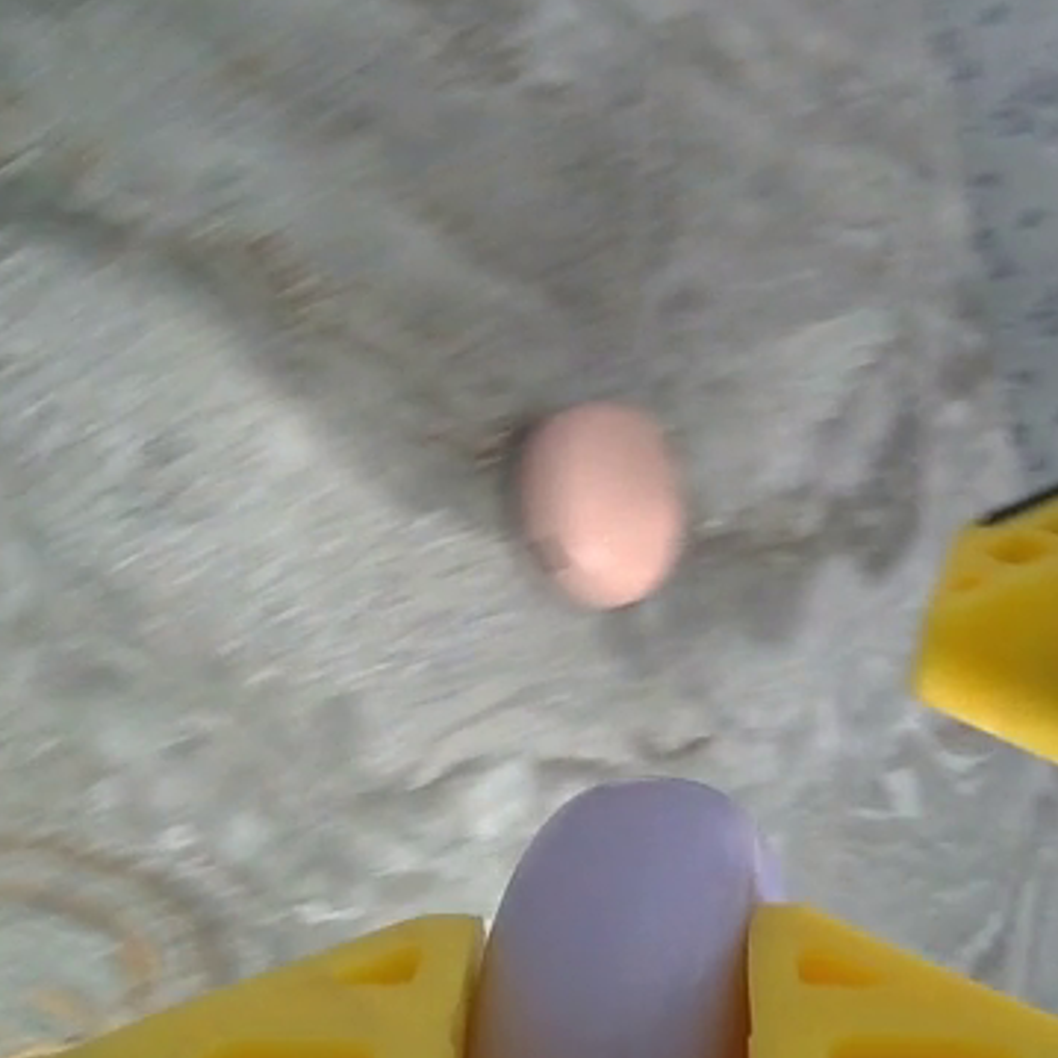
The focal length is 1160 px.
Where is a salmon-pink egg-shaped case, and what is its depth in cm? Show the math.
Pixel: (599, 502)
Opposite edges: (583, 404), (612, 608)
Apparent size = sqrt((612 - 583)^2 + (608 - 404)^2) = 206 px
Actual size: about 4.9 cm
Depth = focal length * actual size / apparent size = 1160 * 4.9 / 206 = 27.6 cm
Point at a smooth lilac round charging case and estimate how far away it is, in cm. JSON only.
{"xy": [614, 1044], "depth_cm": 7.7}
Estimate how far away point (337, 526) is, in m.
0.230
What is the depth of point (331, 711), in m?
0.224
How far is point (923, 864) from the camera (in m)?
0.451
